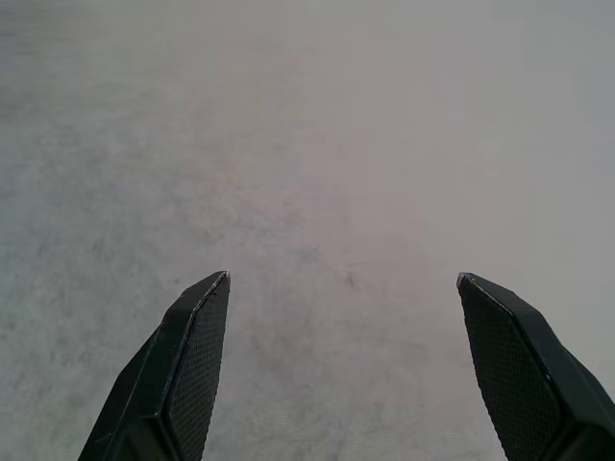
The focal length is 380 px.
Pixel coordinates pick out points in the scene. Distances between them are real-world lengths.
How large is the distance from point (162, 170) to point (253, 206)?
0.155 ft

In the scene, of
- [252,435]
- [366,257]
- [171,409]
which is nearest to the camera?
[171,409]

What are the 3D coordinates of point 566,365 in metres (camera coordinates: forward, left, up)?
(0.067, -0.047, -0.024)

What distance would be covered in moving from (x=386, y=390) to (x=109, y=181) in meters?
0.147

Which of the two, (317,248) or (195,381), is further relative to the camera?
(317,248)

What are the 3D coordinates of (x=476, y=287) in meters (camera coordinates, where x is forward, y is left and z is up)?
(0.094, -0.043, -0.014)

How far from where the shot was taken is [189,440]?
0.232ft

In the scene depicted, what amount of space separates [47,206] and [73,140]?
3.9cm

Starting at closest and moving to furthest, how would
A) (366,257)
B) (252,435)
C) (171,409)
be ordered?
(171,409)
(252,435)
(366,257)

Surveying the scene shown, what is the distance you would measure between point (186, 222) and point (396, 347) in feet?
0.331

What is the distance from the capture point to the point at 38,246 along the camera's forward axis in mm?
151

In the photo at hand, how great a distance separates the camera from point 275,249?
16.3 cm

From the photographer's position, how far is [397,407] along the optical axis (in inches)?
5.15

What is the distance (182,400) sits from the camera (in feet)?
0.223

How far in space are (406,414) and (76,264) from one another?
0.137 metres

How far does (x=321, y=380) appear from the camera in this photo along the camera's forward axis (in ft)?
0.438

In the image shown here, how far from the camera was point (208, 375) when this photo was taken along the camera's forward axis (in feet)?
0.277

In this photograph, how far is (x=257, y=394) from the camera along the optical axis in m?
0.128

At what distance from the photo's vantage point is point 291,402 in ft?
0.420

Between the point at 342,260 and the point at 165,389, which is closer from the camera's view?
the point at 165,389

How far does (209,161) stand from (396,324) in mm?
114

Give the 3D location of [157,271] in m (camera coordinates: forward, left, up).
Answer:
(0.152, 0.058, -0.017)

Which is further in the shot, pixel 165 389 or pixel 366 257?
pixel 366 257
